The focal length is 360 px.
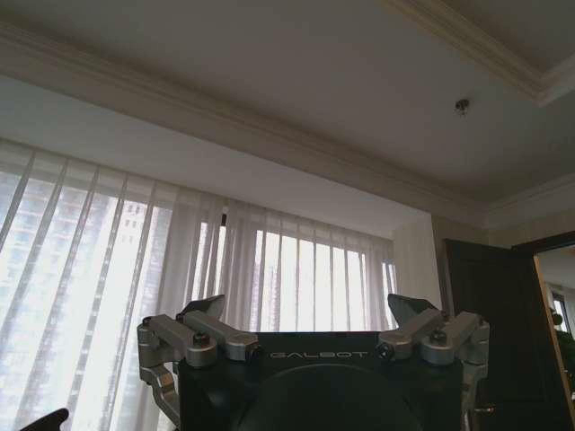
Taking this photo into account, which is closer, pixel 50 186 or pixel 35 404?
pixel 35 404

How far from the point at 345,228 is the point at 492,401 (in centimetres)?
175.3

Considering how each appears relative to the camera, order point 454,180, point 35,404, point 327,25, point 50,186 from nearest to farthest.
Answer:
point 327,25, point 35,404, point 50,186, point 454,180

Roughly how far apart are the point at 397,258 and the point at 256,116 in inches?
63.51

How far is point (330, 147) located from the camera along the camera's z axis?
2289mm

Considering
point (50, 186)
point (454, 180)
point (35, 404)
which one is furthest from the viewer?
point (454, 180)

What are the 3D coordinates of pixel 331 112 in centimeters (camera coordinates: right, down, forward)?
(24.5, -60.5, 201.8)

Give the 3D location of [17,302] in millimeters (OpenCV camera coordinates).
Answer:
(-1521, 469, 1968)

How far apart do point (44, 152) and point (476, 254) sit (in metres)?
3.00

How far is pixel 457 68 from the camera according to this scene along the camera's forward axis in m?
1.66

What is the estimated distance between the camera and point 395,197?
8.212 feet

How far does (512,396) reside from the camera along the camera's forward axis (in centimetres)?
219.9

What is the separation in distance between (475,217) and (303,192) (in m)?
1.51

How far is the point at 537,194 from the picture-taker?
2629 millimetres

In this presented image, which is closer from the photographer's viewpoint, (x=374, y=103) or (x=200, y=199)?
(x=374, y=103)

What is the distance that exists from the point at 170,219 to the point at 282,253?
3.088 feet

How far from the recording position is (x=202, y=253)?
2.62 m

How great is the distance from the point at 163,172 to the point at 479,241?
245.2 centimetres

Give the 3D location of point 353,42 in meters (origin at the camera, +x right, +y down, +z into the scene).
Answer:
(0.285, -0.778, 1.558)

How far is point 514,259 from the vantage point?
2605 millimetres

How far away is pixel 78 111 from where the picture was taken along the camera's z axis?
174.2cm

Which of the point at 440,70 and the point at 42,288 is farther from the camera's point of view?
the point at 42,288

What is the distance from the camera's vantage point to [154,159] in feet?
7.08
